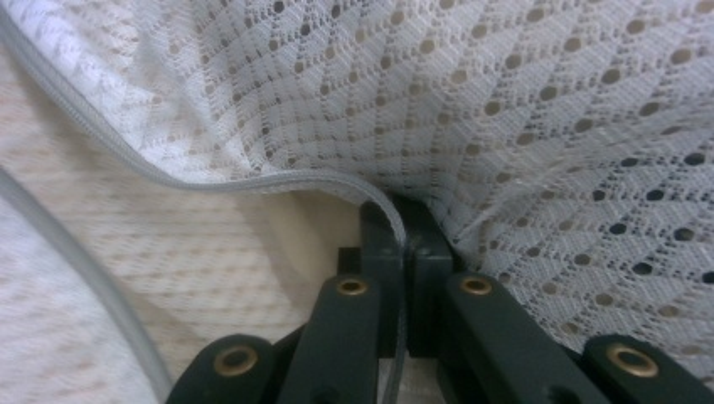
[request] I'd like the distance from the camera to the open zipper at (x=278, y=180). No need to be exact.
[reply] 11 cm
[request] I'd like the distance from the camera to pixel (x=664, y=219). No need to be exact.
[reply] 6 cm
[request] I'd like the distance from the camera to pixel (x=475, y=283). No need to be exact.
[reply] 7 cm
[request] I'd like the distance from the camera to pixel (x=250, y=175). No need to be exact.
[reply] 11 cm
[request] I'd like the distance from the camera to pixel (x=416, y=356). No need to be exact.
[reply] 8 cm
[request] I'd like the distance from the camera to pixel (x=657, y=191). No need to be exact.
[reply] 6 cm
